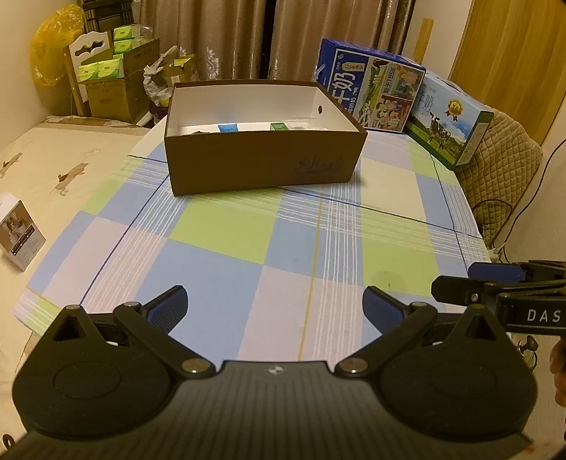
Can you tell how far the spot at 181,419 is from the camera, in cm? 4.1 cm or so.
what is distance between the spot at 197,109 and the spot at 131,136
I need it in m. About 0.671 m, straight-line.
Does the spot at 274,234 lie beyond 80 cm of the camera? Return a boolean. False
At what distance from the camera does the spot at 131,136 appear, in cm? Approximately 101.3 cm.
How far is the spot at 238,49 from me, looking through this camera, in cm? I'd say 141.7 cm.
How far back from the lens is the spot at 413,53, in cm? Its depth is about 93.6 cm.
